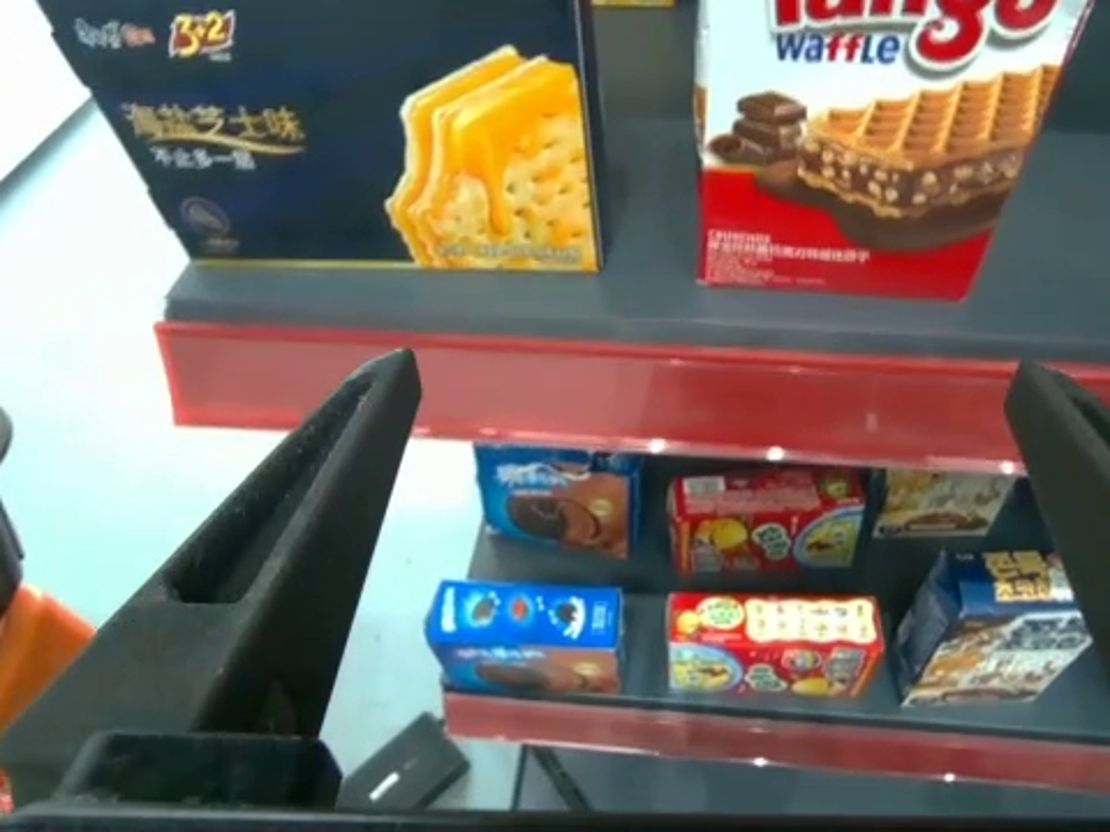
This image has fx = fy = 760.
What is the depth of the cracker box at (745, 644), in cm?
52.8
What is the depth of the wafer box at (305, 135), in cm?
25.8
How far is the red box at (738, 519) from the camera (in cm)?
60.8
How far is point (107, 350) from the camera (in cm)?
150.4
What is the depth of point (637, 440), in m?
0.277
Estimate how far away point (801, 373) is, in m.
0.260
